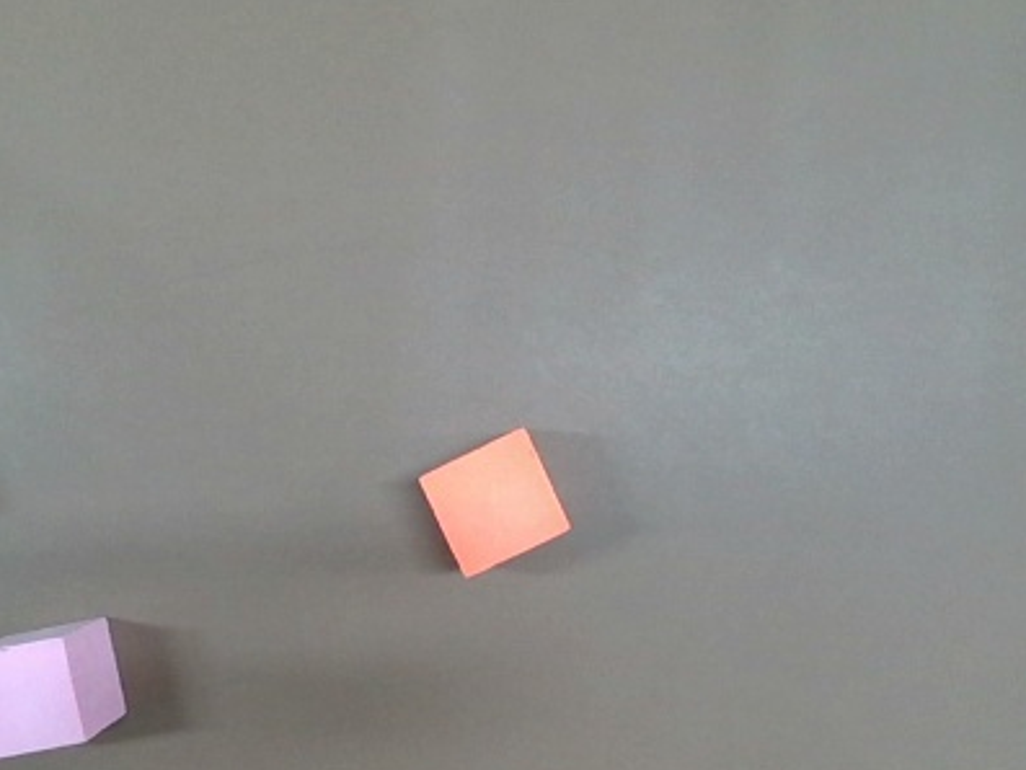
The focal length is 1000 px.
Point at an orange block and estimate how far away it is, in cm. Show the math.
Position in the image: (494, 499)
Edges: (443, 528), (548, 478)
Apparent size = √((548 - 443)² + (528 - 478)²) = 116 px
Actual size ≈ 6.1 cm
Distance = focal length · actual size / apparent size = 1000 · 6.1 / 116 = 52.6 cm
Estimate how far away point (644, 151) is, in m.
0.564
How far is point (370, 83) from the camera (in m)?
0.567
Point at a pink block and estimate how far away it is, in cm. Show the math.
Position in the image: (40, 691)
Edges: (31, 634), (54, 748)
Apparent size = √((54 - 31)² + (748 - 634)²) = 116 px
Actual size ≈ 6.3 cm
Distance = focal length · actual size / apparent size = 1000 · 6.3 / 116 = 54.3 cm
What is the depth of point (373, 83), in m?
0.567
